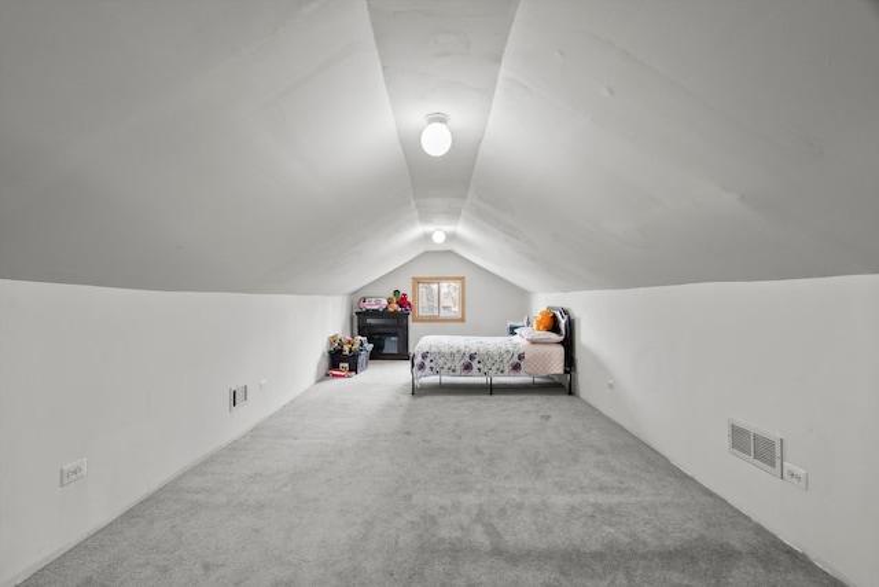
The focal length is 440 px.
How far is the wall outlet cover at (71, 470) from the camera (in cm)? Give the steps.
Endpoints: (86, 459), (60, 486)
Real span: about 18.2 cm
Span in pixels = sqrt((86 - 60)^2 + (486 - 459)^2) = 37 px
Distance = focal length * real span / span in pixels = 440 * 18.2 / 37 = 216.4 cm
